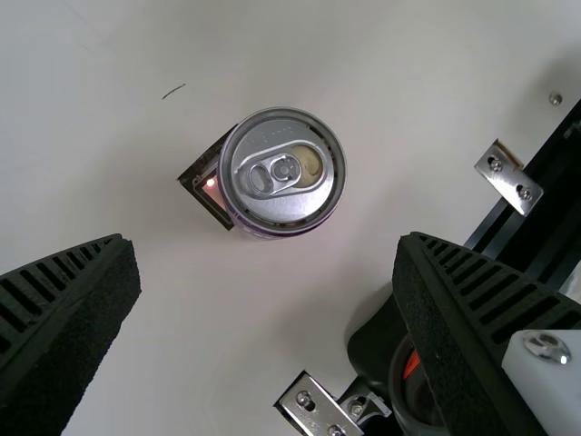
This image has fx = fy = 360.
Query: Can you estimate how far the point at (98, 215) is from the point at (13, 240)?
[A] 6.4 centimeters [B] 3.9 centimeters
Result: [A] 6.4 centimeters
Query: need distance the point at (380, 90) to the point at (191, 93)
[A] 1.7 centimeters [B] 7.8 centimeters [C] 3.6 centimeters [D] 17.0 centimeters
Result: [D] 17.0 centimeters
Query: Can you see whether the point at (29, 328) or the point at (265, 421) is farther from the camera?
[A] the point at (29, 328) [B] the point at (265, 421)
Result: [B] the point at (265, 421)
